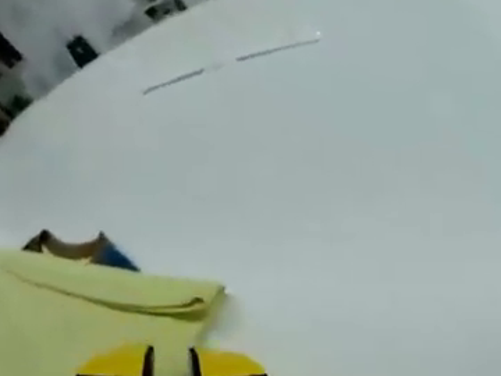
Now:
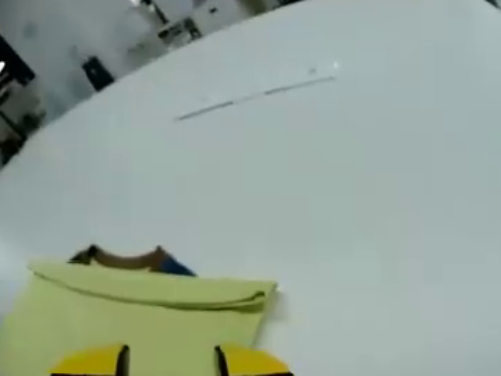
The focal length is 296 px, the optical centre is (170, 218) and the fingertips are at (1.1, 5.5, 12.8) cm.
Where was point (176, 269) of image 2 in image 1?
[118, 261]
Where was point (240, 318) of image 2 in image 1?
[177, 324]
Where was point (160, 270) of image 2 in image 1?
[103, 262]
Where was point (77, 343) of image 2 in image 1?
[23, 339]
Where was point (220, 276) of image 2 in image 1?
[164, 273]
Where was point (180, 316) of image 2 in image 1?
[120, 316]
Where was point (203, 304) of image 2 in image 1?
[144, 306]
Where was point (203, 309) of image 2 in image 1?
[142, 312]
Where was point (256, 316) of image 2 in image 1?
[196, 324]
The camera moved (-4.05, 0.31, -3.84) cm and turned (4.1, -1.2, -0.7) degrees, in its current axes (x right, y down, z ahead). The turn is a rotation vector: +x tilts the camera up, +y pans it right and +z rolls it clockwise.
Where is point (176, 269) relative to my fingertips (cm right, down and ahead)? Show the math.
In image 1: (118, 261)
Lens distortion: small
Without the rotation = (118, 261) rotated by (-4.1, 1.2, 0.7) degrees = (123, 282)
Parallax in x = 123 - 176 = -53 px
Pixels from centre = 123 - 170 = -47 px
Depth = (focal length * move right - pixels from centre * move ahead) / parallax = (296 * (-4.05) - (-47) * (-3.84)) / (-53) = (-1198.8 - 180.48) / (-53) = -1379.28 / (-53) = 26.0 cm
Right of the camera = (x - centre x) * depth / focal length = (176 - 170) * 26.0 / 296 = 0.5 cm
Down from the camera = (y - centre y) * depth / focal length = (269 - 218) * 26.0 / 296 = 4.5 cm
From the fingertips = (right, down, depth) - fingertips = (0.5, 4.5, 26.0) - (1.1, 5.5, 12.8) = (-0.6, -1.0, 13.2) cm
If I closed now, would that point be between the fingertips? no
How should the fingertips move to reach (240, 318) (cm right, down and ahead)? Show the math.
In image 1: (177, 324)
Lens distortion: small
Without the rotation = (177, 324) rotated by (-4.1, 1.2, 0.7) degrees = (182, 349)
Parallax in x = 182 - 240 = -58 px
Pixels from centre = 182 - 170 = 12 px
Depth = (focal length * move right - pixels from centre * move ahead) / parallax = (296 * (-4.05) - 12 * (-3.84)) / (-58) = (-1198.8 - (-46.08)) / (-58) = -1152.72 / (-58) = 19.9 cm
Right of the camera ≈ 4.9 cm
Down from the camera ≈ 7.1 cm
From the fingertips = (right, down, depth) - fingertips = (4.9, 7.1, 19.9) - (1.1, 5.5, 12.8) = (3.8, 1.6, 7.1) cm
If I closed now, would that point be between the fingertips? no
